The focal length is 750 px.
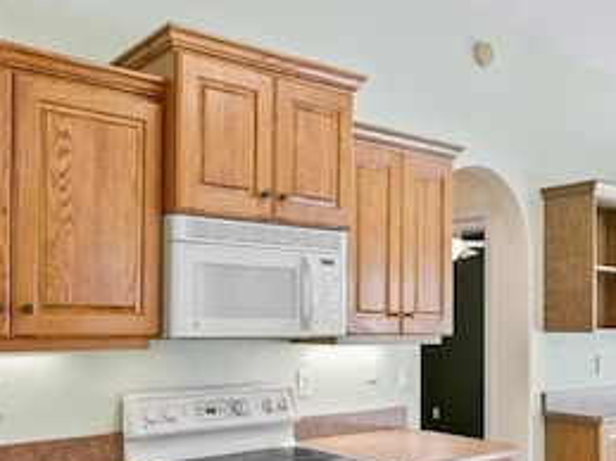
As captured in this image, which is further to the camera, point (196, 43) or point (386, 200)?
point (386, 200)

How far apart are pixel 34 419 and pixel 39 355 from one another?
22cm

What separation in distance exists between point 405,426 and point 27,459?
1885 millimetres

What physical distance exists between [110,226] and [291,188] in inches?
27.1

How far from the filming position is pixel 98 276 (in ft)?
7.53

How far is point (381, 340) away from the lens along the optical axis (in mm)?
3266

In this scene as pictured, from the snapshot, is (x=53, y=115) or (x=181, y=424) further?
(x=181, y=424)

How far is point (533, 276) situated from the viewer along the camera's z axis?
176 inches

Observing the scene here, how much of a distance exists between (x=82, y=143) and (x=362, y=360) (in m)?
1.73

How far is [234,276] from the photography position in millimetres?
2541

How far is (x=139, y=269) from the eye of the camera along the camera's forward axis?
2390mm

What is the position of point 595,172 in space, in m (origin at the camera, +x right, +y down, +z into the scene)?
(1.82, -0.35, 4.96)

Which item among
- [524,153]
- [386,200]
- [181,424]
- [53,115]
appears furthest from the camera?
[524,153]

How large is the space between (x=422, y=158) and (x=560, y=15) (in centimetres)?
144

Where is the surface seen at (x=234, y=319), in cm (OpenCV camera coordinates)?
(-26, 31, 251)

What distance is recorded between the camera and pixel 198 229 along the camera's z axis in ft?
8.11

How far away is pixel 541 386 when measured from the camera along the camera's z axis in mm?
4410

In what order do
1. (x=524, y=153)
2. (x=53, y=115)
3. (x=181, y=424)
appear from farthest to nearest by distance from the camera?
(x=524, y=153) > (x=181, y=424) > (x=53, y=115)

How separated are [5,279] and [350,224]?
4.34 feet

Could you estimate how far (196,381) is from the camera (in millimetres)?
2852

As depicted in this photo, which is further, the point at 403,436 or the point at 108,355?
the point at 403,436

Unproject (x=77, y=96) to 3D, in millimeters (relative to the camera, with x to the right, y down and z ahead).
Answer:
(-718, -409, 2325)

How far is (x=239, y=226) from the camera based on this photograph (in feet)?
8.39
